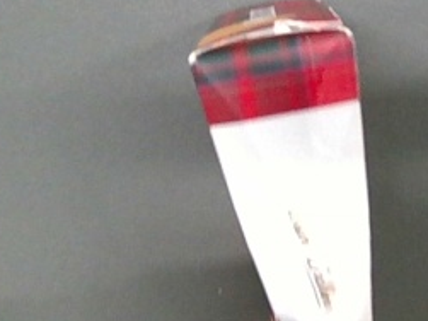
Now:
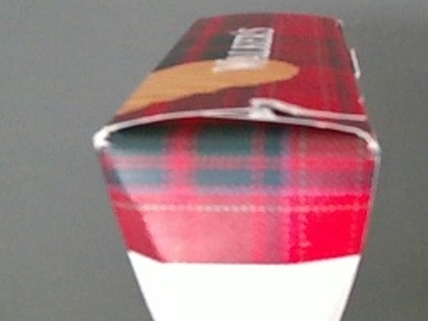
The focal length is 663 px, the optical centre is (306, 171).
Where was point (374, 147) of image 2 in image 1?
moved
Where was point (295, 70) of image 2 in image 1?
moved
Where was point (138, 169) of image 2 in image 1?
moved
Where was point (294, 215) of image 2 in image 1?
moved
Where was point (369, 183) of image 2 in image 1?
moved
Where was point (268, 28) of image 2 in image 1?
moved
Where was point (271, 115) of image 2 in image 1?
moved
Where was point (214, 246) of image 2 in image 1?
moved
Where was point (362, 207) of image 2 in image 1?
moved
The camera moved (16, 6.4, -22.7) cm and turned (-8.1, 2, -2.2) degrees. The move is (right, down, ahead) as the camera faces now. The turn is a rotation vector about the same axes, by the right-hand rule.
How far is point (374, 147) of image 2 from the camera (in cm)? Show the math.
Match in image 1: it moved, so can't triangulate
Depth ≈ 10.4 cm
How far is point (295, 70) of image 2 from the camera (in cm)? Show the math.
Match in image 1: it moved, so can't triangulate
Depth ≈ 12.5 cm
